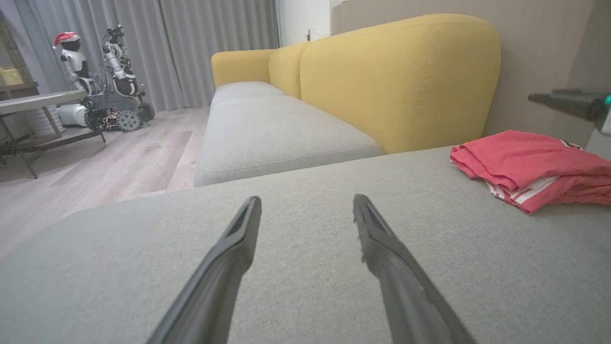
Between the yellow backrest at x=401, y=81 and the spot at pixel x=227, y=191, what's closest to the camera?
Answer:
the spot at pixel x=227, y=191
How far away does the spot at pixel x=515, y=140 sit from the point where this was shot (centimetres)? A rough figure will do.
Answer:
40 cm
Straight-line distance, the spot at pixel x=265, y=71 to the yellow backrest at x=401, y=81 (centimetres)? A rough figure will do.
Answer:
234 cm
